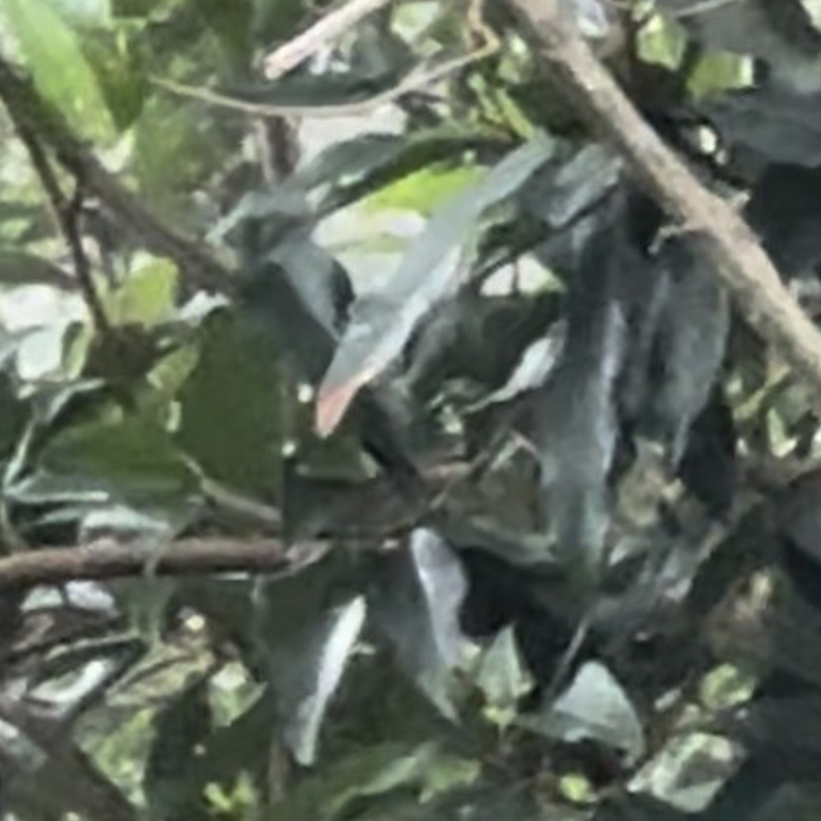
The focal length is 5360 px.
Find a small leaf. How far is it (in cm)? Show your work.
Location: (420, 281)
Endpoints: (318, 432), (537, 140)
Size in the image = √((537 − 318)² + (432 − 140)²) = 365 px
Physical size ≈ 9.3 cm
Distance = focal length × physical size ÷ size in the image = 5360 × 9.3 ÷ 365 = 136.6 cm
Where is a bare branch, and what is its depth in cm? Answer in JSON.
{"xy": [73, 573], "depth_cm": 141.4}
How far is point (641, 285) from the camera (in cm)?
141.8
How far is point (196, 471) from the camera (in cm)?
140.5
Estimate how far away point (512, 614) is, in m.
1.475
